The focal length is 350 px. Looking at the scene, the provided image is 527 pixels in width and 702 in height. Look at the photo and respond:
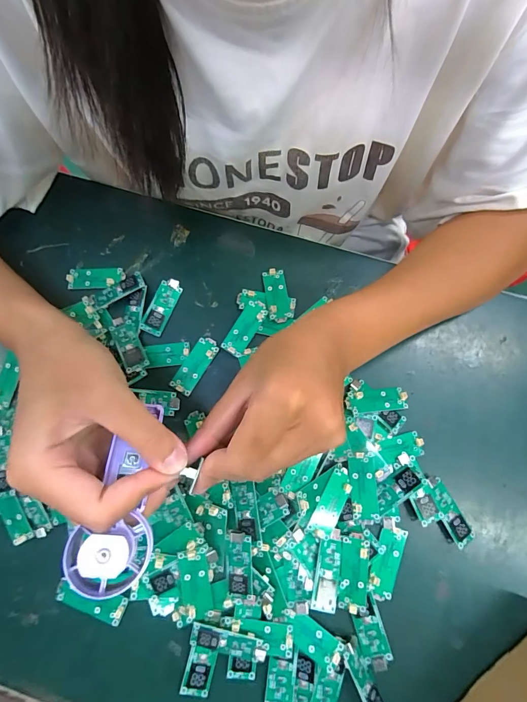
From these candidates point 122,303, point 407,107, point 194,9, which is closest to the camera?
point 194,9

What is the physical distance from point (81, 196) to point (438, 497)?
416 millimetres

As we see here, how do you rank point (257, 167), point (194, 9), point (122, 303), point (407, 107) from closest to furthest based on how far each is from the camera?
point (194, 9), point (407, 107), point (257, 167), point (122, 303)

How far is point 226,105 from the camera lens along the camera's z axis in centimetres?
22.1

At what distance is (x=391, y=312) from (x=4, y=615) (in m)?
0.35

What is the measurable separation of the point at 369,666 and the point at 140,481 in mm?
215

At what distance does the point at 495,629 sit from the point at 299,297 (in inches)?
11.27

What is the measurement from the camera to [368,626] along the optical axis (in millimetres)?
248

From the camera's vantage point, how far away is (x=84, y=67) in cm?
19.1

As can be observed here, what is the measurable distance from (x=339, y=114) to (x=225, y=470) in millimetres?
236

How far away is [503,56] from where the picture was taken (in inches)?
7.72

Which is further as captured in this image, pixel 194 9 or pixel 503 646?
pixel 503 646

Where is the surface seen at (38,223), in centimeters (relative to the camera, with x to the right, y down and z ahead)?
(-21.2, -12.1, 33.2)

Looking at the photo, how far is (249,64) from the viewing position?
200 millimetres

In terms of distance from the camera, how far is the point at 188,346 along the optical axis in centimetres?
30.3

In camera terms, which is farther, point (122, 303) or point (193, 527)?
point (122, 303)

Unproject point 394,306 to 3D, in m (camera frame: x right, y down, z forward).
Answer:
(0.090, -0.030, 0.239)

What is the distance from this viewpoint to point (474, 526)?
0.27m

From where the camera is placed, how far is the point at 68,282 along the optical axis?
0.32m

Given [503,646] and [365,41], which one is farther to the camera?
[503,646]

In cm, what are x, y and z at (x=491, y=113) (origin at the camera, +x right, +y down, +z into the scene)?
(14.5, -15.1, 22.3)

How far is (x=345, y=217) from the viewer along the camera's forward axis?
1.100 ft

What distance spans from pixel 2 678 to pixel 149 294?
0.964 ft
